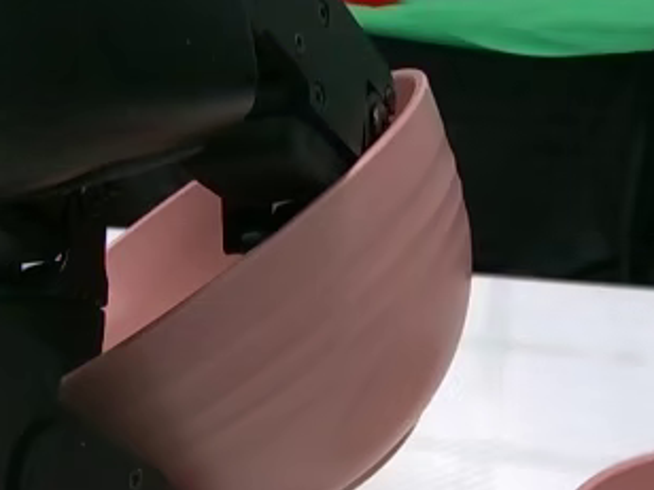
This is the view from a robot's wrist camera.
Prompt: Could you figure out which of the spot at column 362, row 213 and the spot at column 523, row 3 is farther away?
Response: The spot at column 523, row 3

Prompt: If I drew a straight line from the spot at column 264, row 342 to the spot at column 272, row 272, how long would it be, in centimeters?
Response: 1.0 centimetres

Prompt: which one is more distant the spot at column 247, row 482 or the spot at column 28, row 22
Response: The spot at column 247, row 482

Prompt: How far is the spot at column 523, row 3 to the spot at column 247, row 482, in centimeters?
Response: 77.4 centimetres

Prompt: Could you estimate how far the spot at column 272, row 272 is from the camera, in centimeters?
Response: 11.6 centimetres

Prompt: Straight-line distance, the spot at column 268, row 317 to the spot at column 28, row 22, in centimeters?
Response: 5.9 centimetres

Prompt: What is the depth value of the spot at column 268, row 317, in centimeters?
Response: 11.8 centimetres

